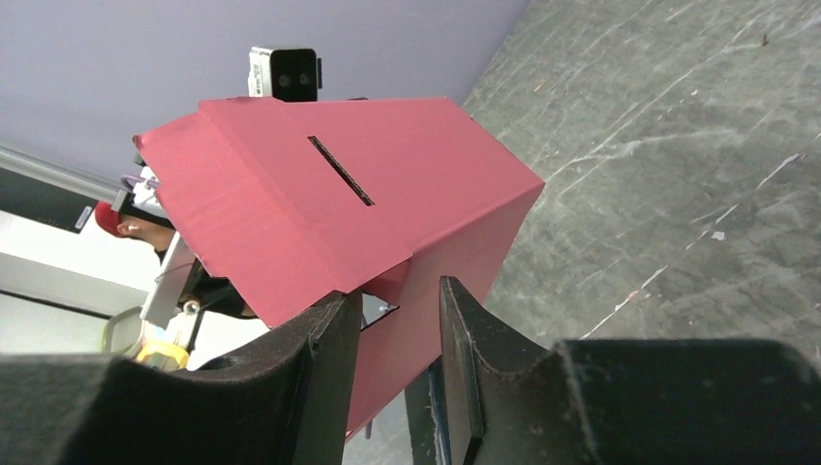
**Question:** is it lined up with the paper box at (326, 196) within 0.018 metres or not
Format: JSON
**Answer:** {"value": false}

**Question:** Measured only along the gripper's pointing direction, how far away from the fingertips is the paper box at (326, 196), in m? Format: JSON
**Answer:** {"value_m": 0.028}

